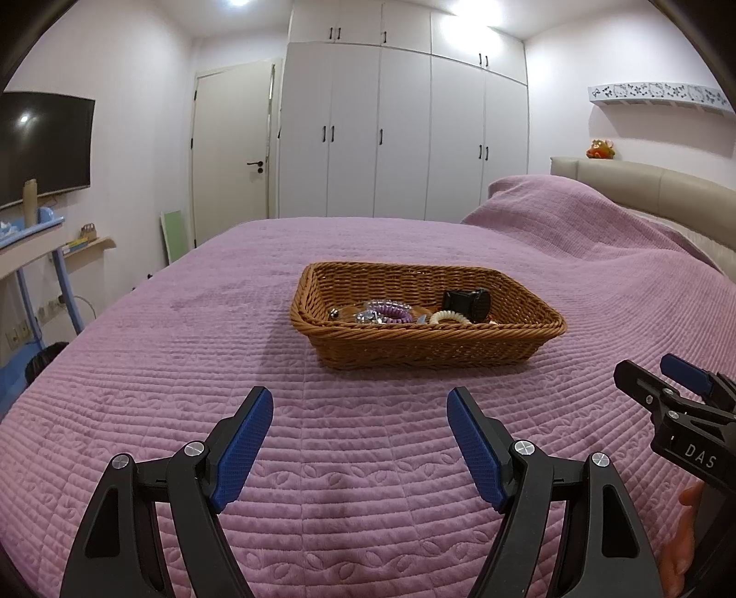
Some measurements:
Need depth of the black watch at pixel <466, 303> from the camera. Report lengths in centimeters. The black watch at pixel <466, 303> is at a depth of 32 cm.
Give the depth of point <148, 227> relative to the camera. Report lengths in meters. The camera is separated from point <148, 227> by 1.72 m.
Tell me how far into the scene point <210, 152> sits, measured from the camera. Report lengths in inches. The depth of point <210, 152> is 84 in.
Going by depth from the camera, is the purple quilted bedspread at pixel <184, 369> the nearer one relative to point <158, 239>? yes
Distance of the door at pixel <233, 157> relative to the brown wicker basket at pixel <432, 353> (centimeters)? In the real scene, the brown wicker basket at pixel <432, 353> and the door at pixel <233, 157> are separated by 276 cm, point to point.
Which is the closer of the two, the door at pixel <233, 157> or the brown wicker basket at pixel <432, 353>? In the depth comparison of the door at pixel <233, 157> and the brown wicker basket at pixel <432, 353>, the closer one is the brown wicker basket.
